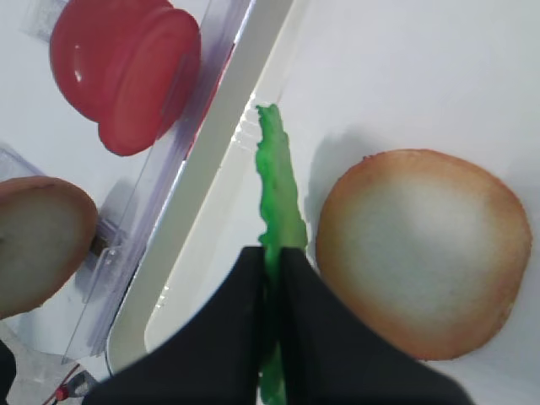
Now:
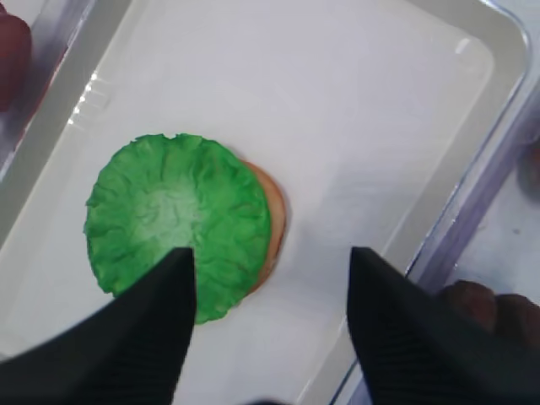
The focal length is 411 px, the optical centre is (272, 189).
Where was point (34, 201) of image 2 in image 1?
[204, 213]
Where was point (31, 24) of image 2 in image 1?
[200, 21]
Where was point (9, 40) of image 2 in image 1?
[178, 38]
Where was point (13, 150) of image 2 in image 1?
[185, 159]
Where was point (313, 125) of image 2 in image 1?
out of view
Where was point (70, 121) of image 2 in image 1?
[239, 125]
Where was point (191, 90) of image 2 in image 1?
[376, 72]
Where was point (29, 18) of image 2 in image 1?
[198, 15]
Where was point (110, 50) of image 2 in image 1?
[280, 38]
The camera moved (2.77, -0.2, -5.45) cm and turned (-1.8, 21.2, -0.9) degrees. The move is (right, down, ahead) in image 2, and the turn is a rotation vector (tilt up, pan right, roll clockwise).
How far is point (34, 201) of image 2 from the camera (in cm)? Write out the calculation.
Match in image 1: (204, 213)
Lens distortion: small
With the camera's turn undone = (204, 213) rotated by (1.8, -21.2, 0.9) degrees = (29, 200)
Parallax in x = 29 - 34 = -5 px, too small to triangulate
Depth by eye ≈ 28.6 cm
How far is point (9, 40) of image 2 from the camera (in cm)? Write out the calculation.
Match in image 1: (178, 38)
Lens distortion: small
With the camera's turn undone = (178, 38) rotated by (1.8, -21.2, 0.9) degrees = (-6, -8)
Parallax in y = -8 - 40 = -48 px
Pixels from centre = -8 - 189 = -197 px
Depth = (focal length · move down - pixels from centre · move ahead) / parallax = (411 · (-0.2) - (-197) · (-5.45)) / (-48) = (-82.2 - 1073.65) / (-48) = -1155.85 / (-48) = 24.1 cm
